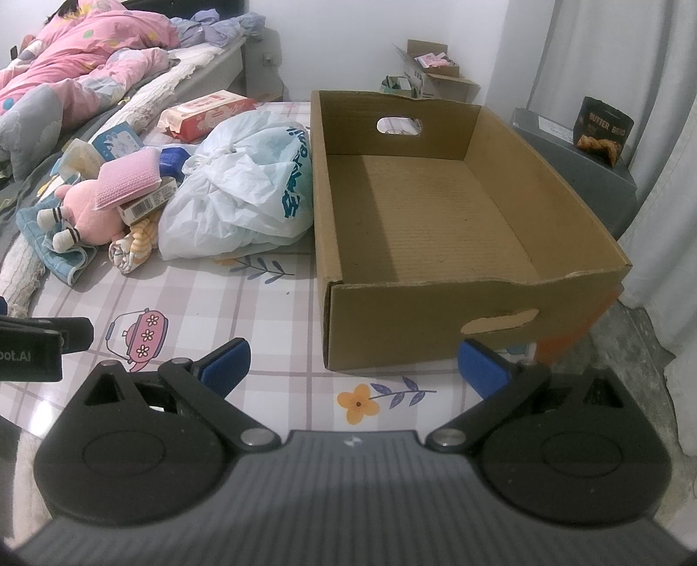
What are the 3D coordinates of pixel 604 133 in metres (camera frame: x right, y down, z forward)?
(0.868, -0.474, 0.807)

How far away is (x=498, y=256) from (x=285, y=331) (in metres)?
0.28

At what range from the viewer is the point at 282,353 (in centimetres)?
28.4

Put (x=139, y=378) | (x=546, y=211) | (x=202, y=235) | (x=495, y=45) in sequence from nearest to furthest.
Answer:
(x=139, y=378) → (x=202, y=235) → (x=546, y=211) → (x=495, y=45)

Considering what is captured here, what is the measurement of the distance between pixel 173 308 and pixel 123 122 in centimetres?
47.8

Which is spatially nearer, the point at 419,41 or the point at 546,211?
the point at 546,211

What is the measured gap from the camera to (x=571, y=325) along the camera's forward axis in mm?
294

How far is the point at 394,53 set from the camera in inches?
68.61

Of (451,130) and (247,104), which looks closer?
(451,130)

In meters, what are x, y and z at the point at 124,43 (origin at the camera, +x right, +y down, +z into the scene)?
(-1.013, -0.999, 0.900)

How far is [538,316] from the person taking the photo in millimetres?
260

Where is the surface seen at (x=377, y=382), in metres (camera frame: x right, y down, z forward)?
(0.020, 0.098, 0.274)

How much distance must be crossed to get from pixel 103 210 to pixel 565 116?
176.4 cm

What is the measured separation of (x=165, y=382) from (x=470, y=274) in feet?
1.16

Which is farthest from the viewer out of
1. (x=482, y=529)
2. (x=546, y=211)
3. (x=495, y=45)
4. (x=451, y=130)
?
(x=495, y=45)

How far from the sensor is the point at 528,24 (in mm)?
1116

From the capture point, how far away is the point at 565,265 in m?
0.33

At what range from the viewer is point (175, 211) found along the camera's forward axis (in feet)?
1.00

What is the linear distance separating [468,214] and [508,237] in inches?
2.66

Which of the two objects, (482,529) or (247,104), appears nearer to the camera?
(482,529)

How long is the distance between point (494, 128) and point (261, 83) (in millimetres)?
1860

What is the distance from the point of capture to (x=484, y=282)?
0.681 ft

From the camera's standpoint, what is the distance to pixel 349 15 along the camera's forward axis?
5.008ft
